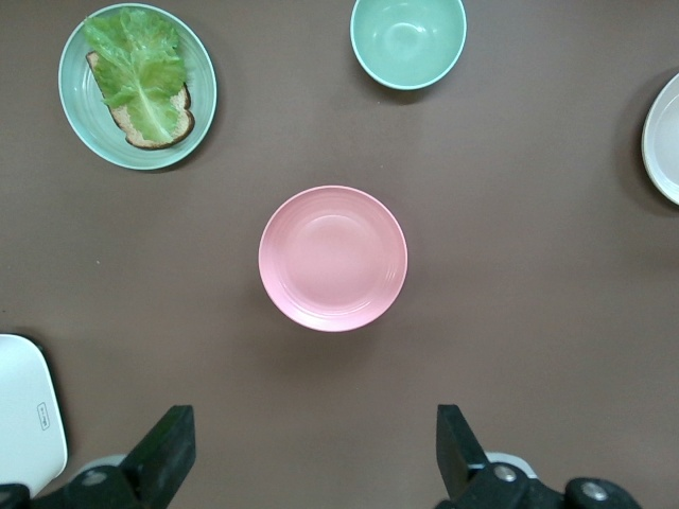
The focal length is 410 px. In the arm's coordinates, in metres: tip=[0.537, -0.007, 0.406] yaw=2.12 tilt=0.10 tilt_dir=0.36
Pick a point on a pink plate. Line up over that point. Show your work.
Pink plate: pixel (333, 253)
Going straight down, the gripper lands at: (341, 247)
Gap right in the picture ≈ -0.010 m
Gap up in the picture ≈ -0.009 m
Picture right, in the arm's axes = (cos(yaw), sin(yaw)) = (cos(2.12), sin(2.12)) = (-0.522, 0.853)
Picture up, in the arm's axes = (-sin(yaw), cos(yaw)) = (-0.853, -0.522)
Move = gap right * picture right + gap up * picture up = -0.010 * (-0.522, 0.853) + (-0.009) * (-0.853, -0.522) = (0.013, -0.004) m
Target = tip + move = (0.537, -0.007) + (0.013, -0.004) = (0.550, -0.011) m
Distance to move = sqrt(0.013^2 + (-0.004)^2) = 0.014 m
Already lined up (within 0.02 m)? 0.014 < 0.02, so yes
